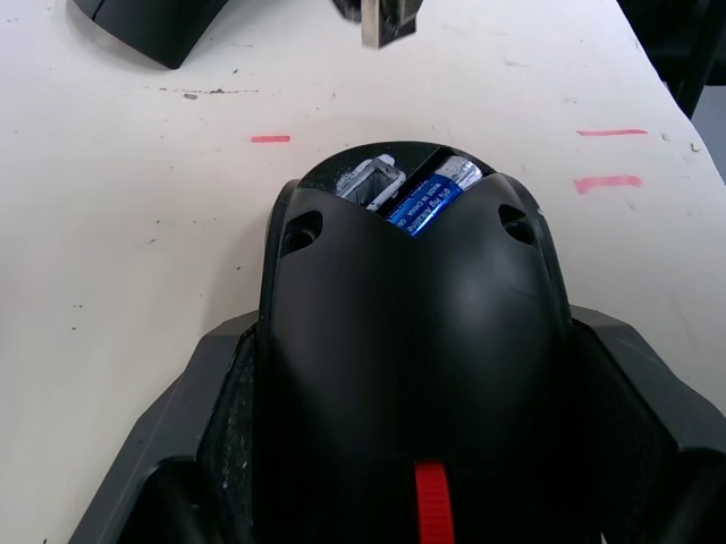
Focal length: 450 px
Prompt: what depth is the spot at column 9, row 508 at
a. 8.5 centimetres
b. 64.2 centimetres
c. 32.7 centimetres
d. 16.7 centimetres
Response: a.

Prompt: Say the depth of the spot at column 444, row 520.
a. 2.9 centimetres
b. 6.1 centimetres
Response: b.

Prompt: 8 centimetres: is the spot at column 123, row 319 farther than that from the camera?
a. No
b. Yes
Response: b.

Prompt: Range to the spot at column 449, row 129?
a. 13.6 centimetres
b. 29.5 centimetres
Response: a.

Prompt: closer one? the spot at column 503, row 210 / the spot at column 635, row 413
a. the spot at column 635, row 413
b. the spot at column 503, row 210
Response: a.

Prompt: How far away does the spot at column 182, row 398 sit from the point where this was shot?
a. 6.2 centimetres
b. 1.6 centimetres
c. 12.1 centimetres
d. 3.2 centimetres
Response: a.

